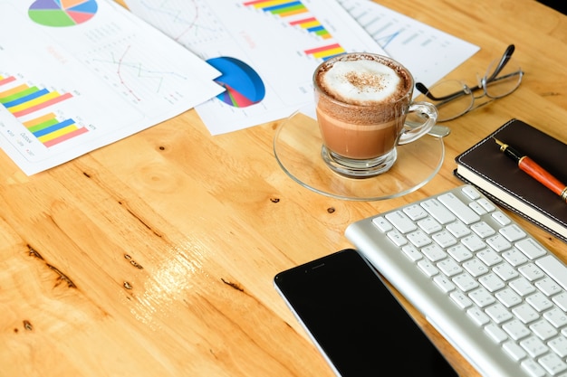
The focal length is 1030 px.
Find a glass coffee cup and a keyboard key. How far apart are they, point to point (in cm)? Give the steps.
Glass coffee cup: pixel (367, 112), depth ≈ 80.4 cm
Keyboard key: pixel (458, 208), depth ≈ 80.2 cm
Offset across the image ≈ 10.3 cm
Depth offset = 80.4 − 80.2 = 0.2 cm
Distance = √(offset across the image² + depth offset²) = √(10.3² + 0.2²) = 10.3 cm
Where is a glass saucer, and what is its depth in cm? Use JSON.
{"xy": [335, 185], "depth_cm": 84.8}
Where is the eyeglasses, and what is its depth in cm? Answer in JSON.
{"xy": [465, 94], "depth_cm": 93.5}
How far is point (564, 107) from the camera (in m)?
0.923
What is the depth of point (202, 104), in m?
0.923
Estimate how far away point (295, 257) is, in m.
0.787
